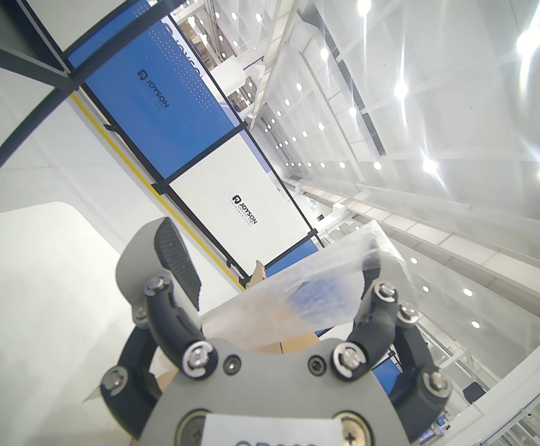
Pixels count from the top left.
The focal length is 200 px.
Prompt: By how much does the camera's distance to pixel column 398, row 197 exceed its distance to pixel column 197, row 118? Tell me briefly.
Response: It's 7.80 m farther away.

Prompt: Which one is more in the foreground, pixel column 439, row 60 or pixel column 286, row 243? Tell me briefly.
Response: Pixel column 286, row 243 is closer to the camera.

Prompt: Depth of pixel column 470, row 274 from the viewer? Tell me briefly.
Response: Around 7.37 m.

Prompt: How far is pixel column 225, row 245 from where the picture was taken? Tell me briefly.
Response: It's 2.44 m away.

Prompt: What's the camera's distance to pixel column 97, row 328? Tell me briefly.
Response: Maybe 0.28 m.

Prompt: Any idea how far pixel column 225, row 245 is from pixel column 97, row 328? Tell me briefly.
Response: The distance is about 2.19 m.

